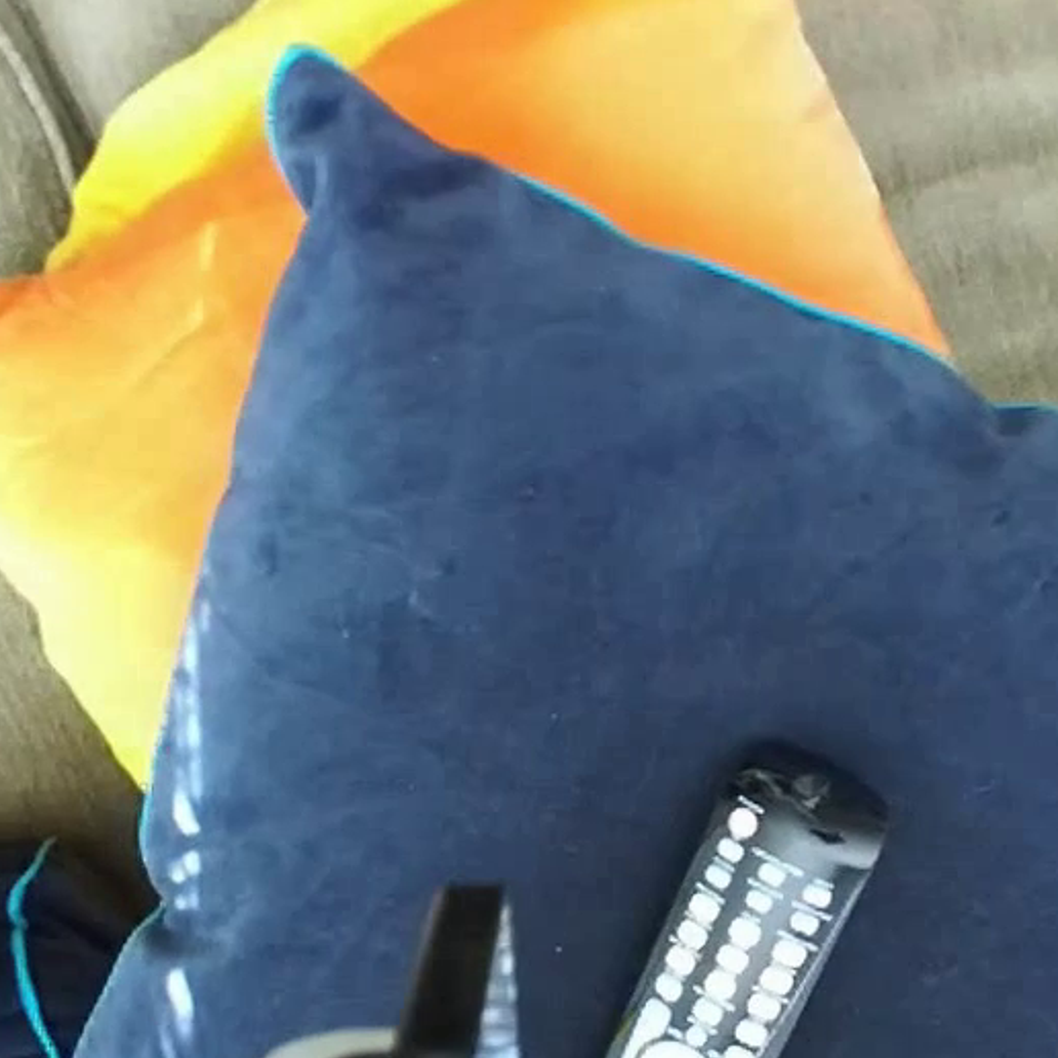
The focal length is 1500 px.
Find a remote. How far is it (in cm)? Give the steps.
Pixel: (761, 907)
Opposite edges: (659, 937), (802, 1003)
Size in pixels = √((802 - 659)² + (1003 - 937)²) = 157 px
Actual size ≈ 4.6 cm
Depth = focal length · actual size / size in pixels = 1500 · 4.6 / 157 = 43.9 cm
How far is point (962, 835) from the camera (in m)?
0.46
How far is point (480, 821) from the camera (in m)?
0.46
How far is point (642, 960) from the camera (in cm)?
46.3
